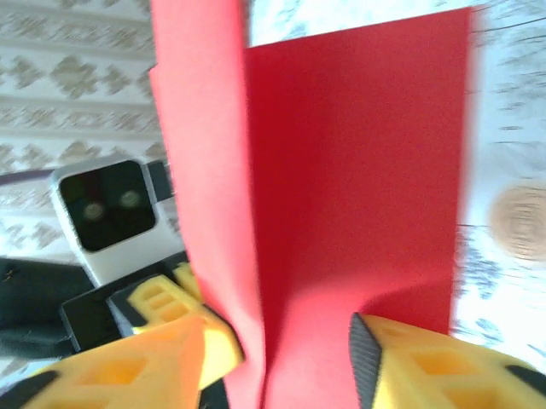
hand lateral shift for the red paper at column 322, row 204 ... right by 1.1 cm
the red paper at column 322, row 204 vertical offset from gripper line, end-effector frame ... up by 3.6 cm
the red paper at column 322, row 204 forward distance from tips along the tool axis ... 0.8 cm
